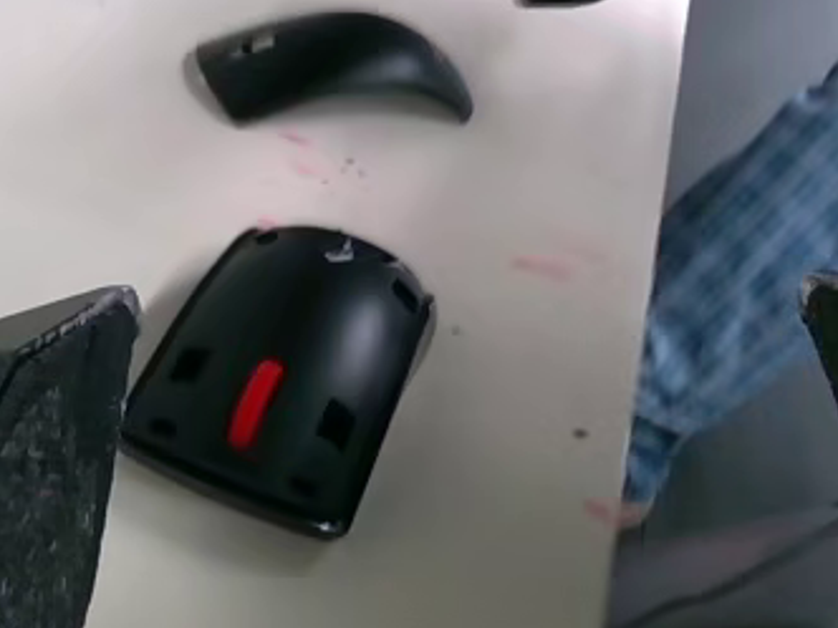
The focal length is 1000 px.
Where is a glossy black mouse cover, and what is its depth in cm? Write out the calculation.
Position in the image: (268, 392)
Edges: (177, 323), (392, 412)
Size in the image = √((392 - 177)² + (412 - 323)²) = 233 px
Physical size ≈ 5.5 cm
Depth = focal length × physical size / size in the image = 1000 × 5.5 / 233 = 23.6 cm
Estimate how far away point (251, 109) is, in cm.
35.3
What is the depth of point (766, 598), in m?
0.41
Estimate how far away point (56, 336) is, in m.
0.08
